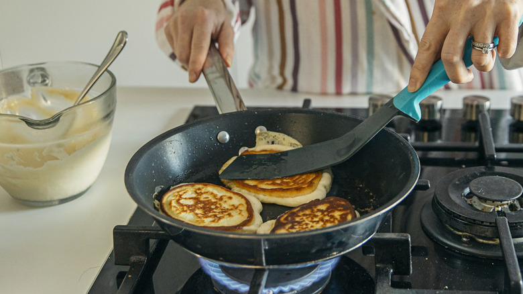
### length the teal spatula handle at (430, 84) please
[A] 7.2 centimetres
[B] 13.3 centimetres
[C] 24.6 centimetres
B

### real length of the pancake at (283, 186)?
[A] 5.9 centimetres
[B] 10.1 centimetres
B

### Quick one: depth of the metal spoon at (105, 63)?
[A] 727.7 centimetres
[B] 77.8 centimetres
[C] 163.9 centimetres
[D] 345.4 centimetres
B

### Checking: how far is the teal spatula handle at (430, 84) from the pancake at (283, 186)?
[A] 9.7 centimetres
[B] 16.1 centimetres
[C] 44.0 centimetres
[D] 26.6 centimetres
B

